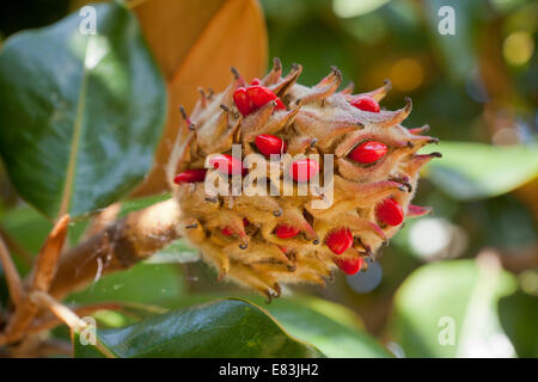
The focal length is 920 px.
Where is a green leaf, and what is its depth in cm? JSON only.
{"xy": [203, 334], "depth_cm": 31.2}
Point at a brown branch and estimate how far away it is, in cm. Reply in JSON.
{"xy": [117, 247], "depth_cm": 34.4}
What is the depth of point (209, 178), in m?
0.306
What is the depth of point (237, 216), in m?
0.302
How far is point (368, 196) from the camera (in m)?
0.298
